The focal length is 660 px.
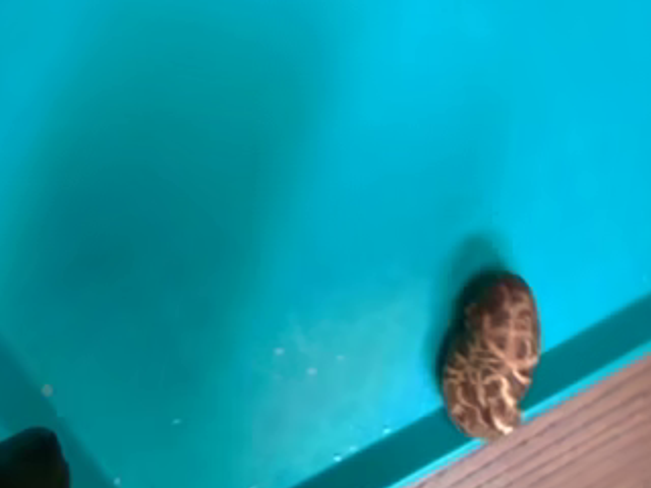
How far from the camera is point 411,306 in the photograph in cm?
25.4

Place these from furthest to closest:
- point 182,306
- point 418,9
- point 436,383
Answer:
point 436,383 → point 182,306 → point 418,9

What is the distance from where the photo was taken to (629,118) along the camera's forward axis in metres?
0.24

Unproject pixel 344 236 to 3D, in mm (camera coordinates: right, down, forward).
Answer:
(8, -3, 243)

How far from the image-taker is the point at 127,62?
0.22 m

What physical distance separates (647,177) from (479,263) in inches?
2.97

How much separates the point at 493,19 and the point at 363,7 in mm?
46

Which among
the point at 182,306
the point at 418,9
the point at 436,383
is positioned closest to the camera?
the point at 418,9

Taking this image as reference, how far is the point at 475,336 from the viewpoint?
0.773 ft

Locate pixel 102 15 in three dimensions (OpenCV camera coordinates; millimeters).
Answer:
(-70, -72, 213)

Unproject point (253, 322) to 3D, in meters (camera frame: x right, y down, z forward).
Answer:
(-0.026, 0.029, 0.249)

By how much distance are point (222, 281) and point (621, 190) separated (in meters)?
0.16

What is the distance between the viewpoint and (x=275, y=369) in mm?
256

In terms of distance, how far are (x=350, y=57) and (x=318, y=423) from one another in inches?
5.56

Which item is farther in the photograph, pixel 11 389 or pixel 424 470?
pixel 424 470

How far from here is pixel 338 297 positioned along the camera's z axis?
0.25m

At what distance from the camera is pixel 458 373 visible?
0.799ft

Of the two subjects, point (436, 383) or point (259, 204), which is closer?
point (259, 204)

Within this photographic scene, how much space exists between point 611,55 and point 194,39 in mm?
149

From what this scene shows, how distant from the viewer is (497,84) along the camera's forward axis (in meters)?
0.23

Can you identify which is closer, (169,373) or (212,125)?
(212,125)

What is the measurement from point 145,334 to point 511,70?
163 mm

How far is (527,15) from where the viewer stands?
226mm
